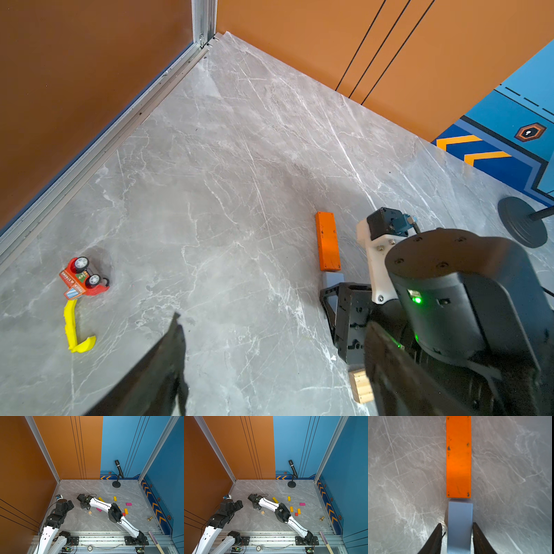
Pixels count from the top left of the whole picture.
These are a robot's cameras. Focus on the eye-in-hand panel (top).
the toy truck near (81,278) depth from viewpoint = 0.248 meters
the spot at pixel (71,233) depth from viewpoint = 0.286 meters
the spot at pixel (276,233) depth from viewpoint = 0.362 meters
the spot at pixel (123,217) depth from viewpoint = 0.311 meters
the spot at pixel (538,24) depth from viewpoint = 0.378 meters
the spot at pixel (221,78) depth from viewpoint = 0.467 meters
